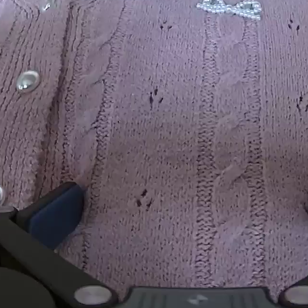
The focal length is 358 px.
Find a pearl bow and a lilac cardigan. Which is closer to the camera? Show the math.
Pearl bow: pixel (221, 7), depth ≈ 19.7 cm
Lilac cardigan: pixel (223, 74), depth ≈ 17.0 cm
Depths: 17.0 < 19.7
Answer: lilac cardigan
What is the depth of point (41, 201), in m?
0.10
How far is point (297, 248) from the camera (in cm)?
12.2
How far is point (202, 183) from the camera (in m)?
0.14
